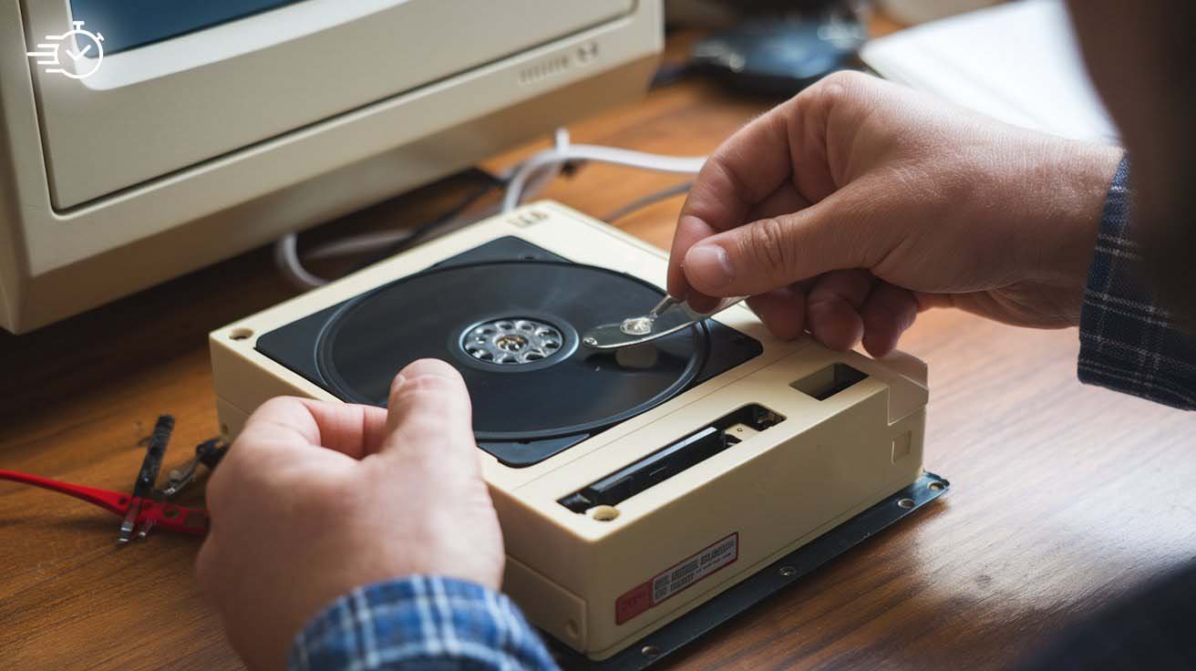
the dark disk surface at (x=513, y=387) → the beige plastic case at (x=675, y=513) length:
0.076 m
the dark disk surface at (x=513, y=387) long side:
0.114 m
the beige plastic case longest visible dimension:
0.195 m
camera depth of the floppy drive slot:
0.562 m
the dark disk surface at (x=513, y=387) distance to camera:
0.589 m
